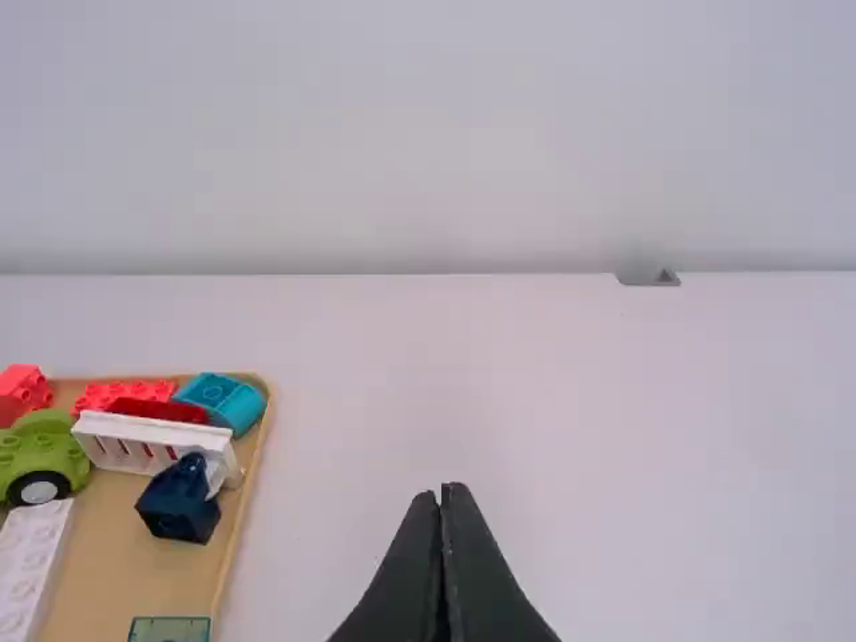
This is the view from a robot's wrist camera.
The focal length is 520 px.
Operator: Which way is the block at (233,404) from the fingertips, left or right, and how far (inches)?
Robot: Left 5.6in.
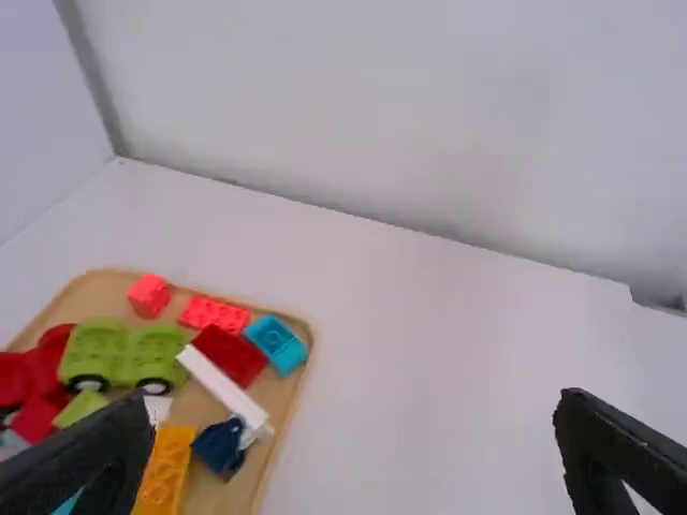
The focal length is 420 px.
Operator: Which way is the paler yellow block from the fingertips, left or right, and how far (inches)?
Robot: Left 5.4in.
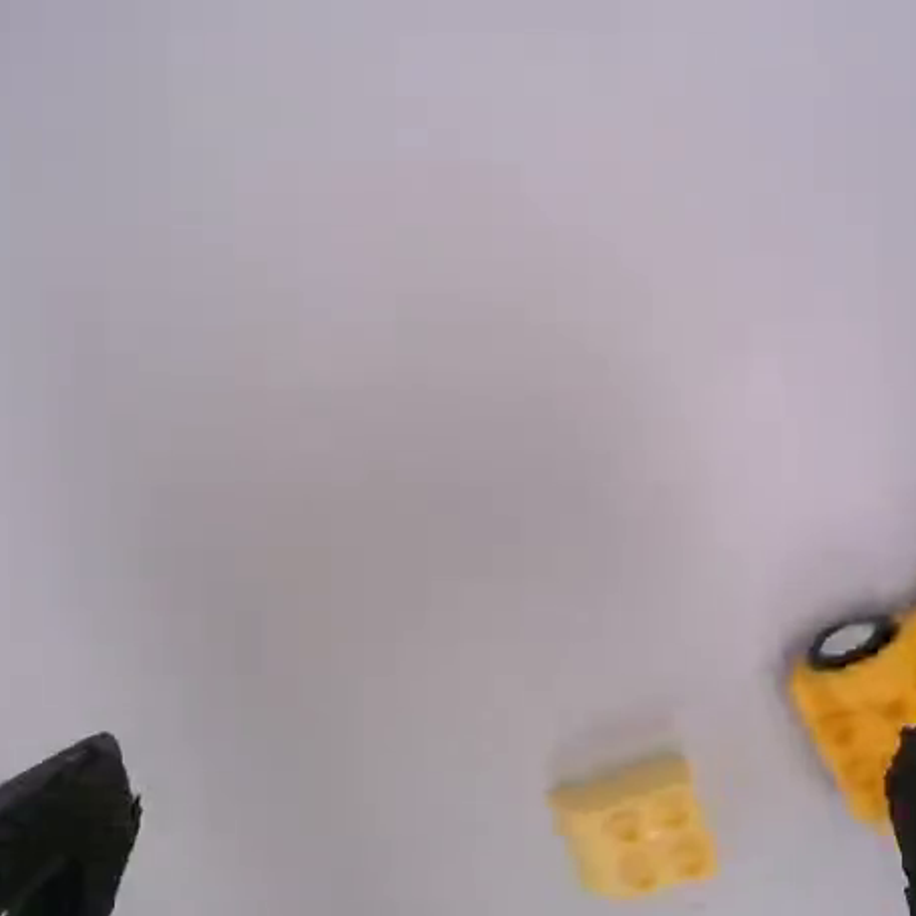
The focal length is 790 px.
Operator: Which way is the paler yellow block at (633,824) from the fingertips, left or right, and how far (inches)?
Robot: Right 1.5in.
